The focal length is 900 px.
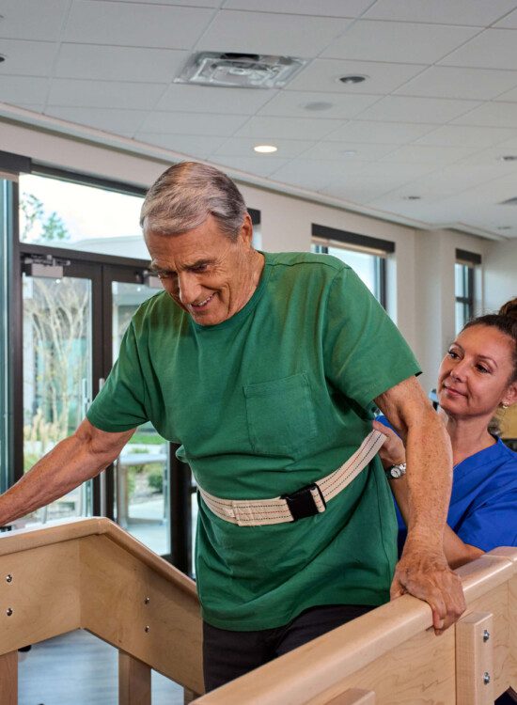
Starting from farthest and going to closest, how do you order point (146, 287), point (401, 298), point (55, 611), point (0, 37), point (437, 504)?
point (401, 298) → point (146, 287) → point (0, 37) → point (55, 611) → point (437, 504)

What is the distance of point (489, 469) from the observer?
6.93 feet

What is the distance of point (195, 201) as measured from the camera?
1.46m

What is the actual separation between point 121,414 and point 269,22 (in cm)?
261

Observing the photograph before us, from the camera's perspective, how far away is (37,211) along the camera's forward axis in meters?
5.84

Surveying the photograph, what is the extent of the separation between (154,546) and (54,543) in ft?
16.9

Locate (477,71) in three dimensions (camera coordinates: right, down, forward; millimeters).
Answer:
(1119, -1437, 4633)

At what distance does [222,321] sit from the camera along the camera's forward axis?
1.57m

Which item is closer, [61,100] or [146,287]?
[61,100]

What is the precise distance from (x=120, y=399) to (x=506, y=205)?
740 centimetres

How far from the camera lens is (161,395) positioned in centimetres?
174

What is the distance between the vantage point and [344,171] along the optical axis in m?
6.98

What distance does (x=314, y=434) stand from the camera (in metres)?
1.56

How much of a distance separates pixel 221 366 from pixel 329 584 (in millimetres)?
438

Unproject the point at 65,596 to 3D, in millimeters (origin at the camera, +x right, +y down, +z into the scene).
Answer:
(-393, 497, 1843)

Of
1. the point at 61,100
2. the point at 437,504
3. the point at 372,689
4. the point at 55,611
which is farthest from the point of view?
the point at 61,100

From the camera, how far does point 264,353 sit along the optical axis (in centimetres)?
157

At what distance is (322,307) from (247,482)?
335mm

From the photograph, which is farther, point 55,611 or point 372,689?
point 55,611

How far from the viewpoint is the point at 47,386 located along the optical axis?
589cm

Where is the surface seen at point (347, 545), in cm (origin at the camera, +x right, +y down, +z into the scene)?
(16, 35, 163)

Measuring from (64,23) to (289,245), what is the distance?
424cm

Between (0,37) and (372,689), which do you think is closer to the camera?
(372,689)
